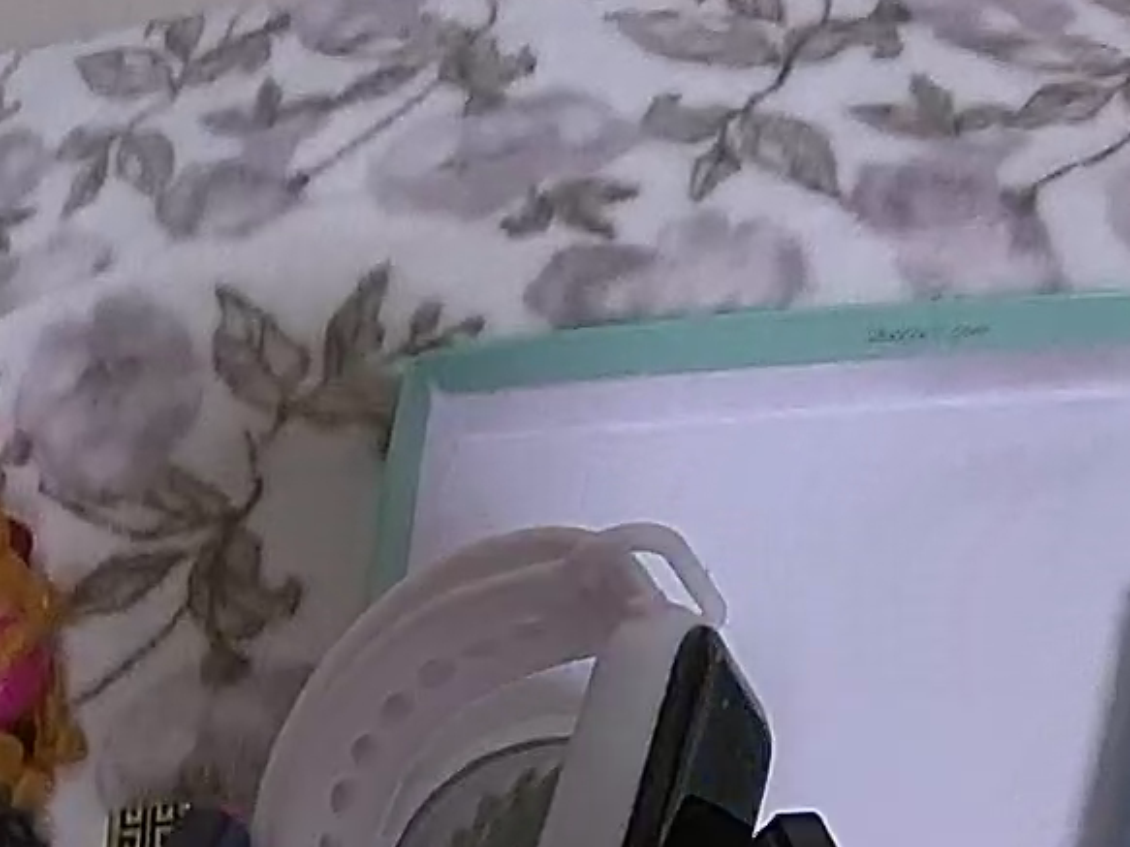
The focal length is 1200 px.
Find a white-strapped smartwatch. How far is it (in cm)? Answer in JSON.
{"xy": [557, 834], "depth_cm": 10.2}
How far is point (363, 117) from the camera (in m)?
0.37
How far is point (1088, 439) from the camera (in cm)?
24.4
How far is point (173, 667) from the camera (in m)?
0.28
